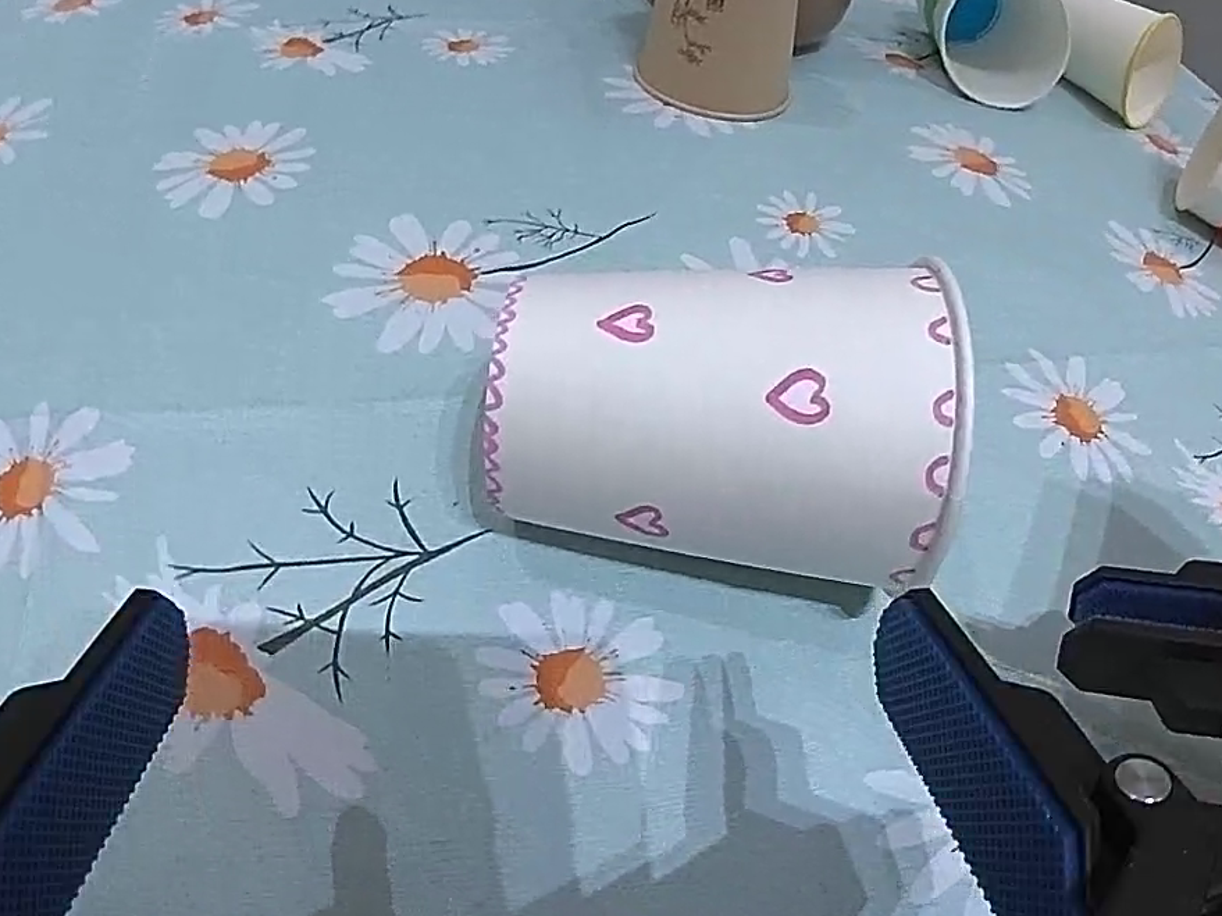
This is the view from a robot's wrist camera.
(1) Were the two exactly the same model, which would appear bigger in this gripper's view, the heart-print cup at (719, 414) or the tan cup at (726, 0)?
A. the tan cup
B. the heart-print cup
Solution: B
(2) Which fits the blank to make this true, farther from or closer to: 'the heart-print cup at (719, 414) is ___ the camera than the tan cup at (726, 0)'?
A. closer to
B. farther from
Solution: A
